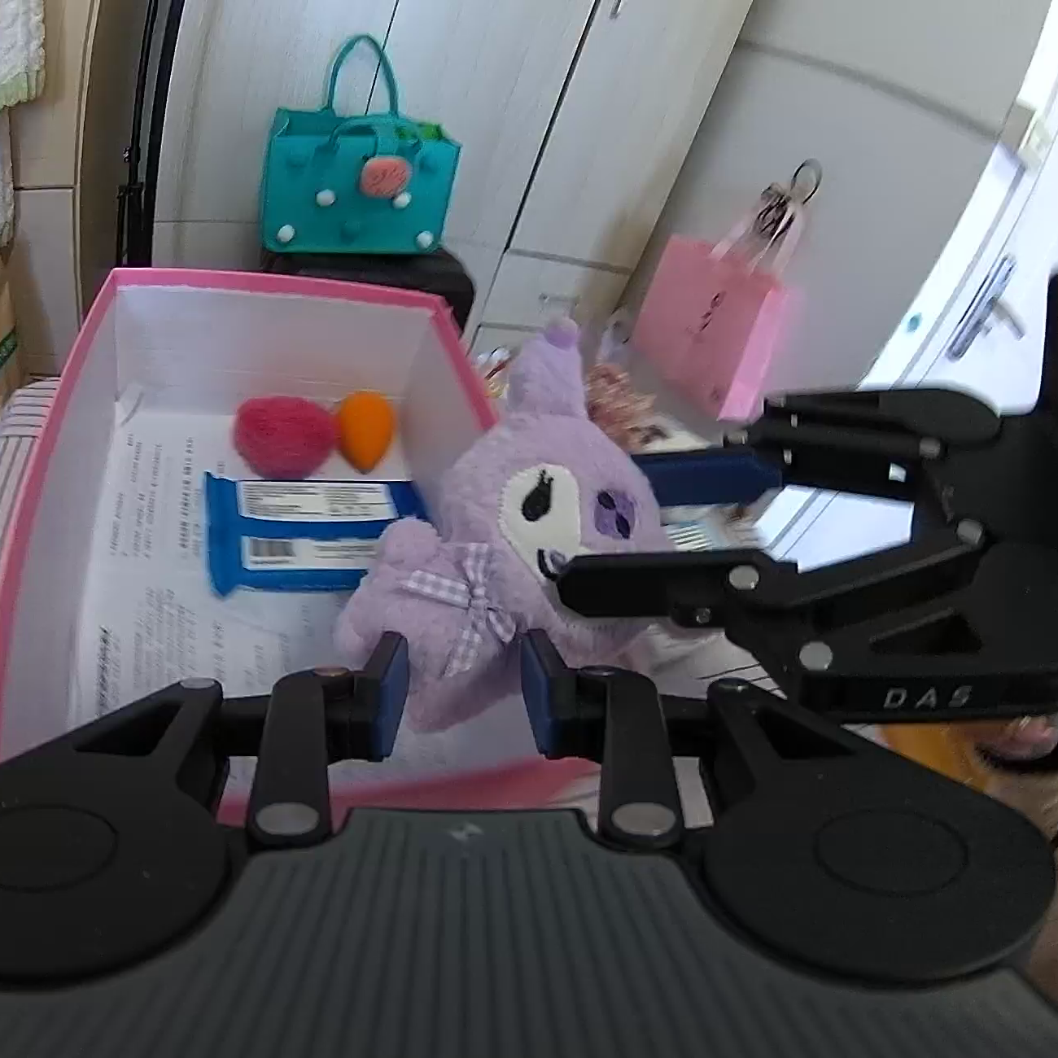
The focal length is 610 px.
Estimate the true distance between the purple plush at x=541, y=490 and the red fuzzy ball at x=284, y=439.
Just about 22.8 cm.
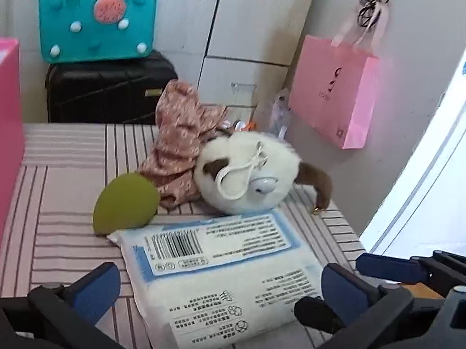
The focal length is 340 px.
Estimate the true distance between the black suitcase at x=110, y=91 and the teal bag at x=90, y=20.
Just about 19.3 cm.
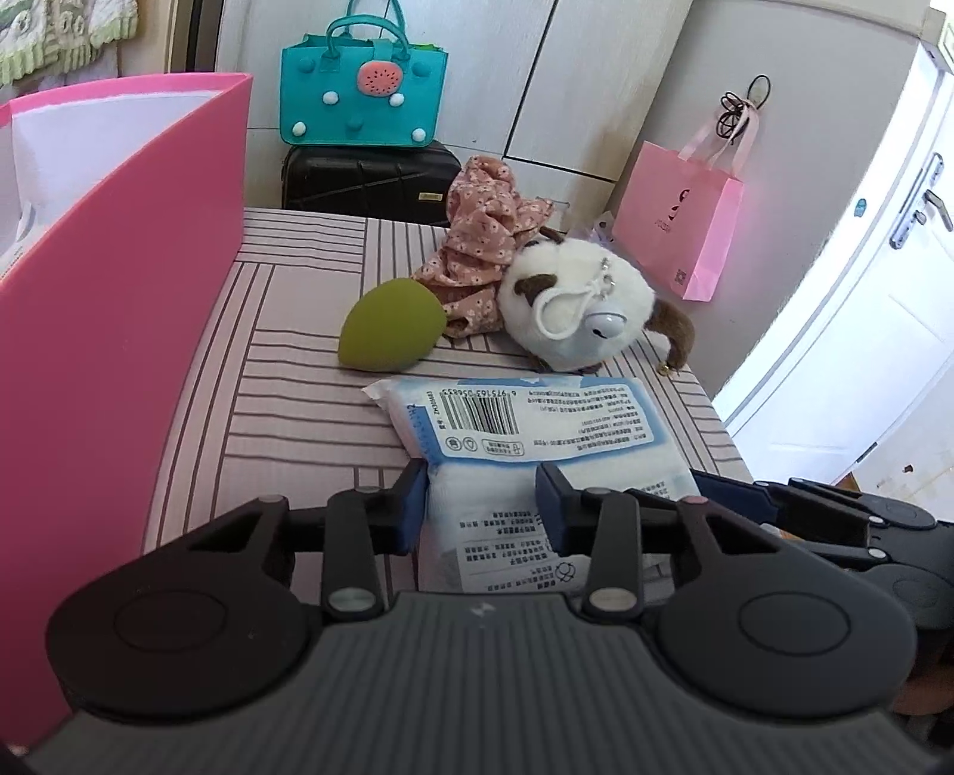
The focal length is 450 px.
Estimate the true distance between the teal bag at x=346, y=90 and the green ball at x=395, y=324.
Just about 68.0 cm.
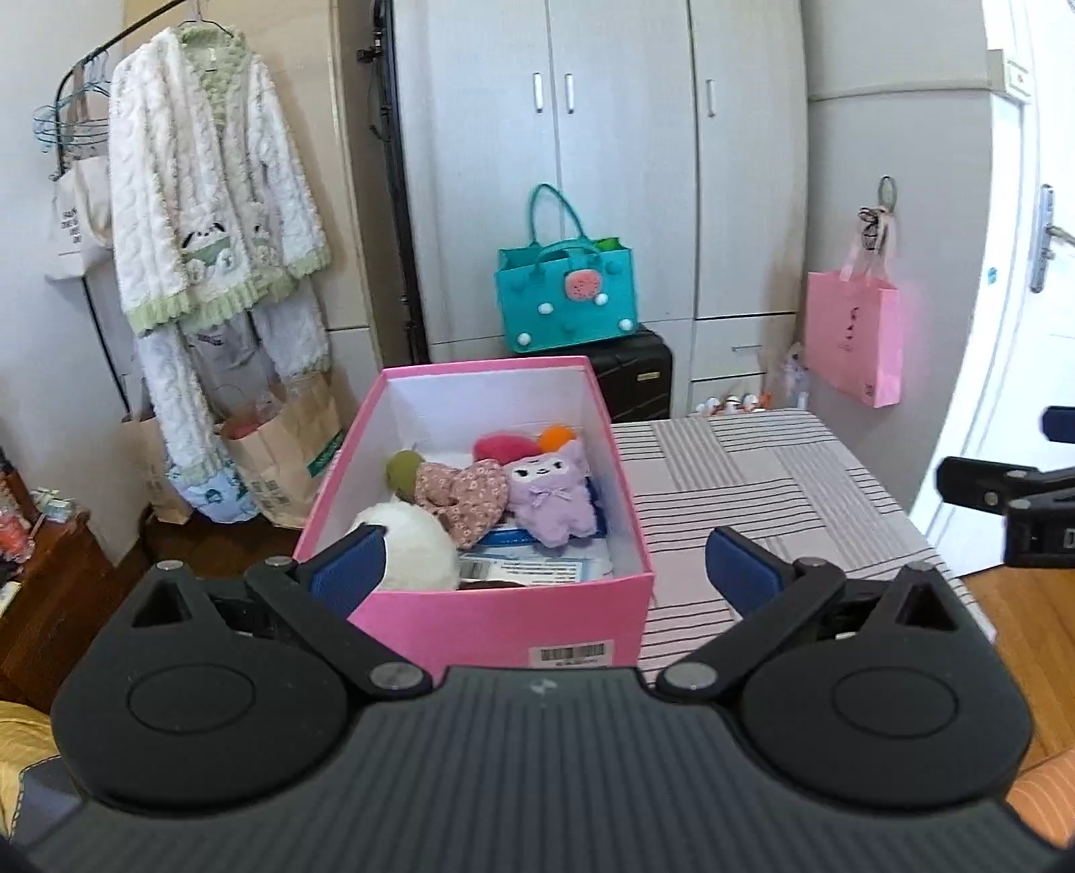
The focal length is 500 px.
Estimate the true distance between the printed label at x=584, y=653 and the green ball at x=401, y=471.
Just about 26.3 cm.
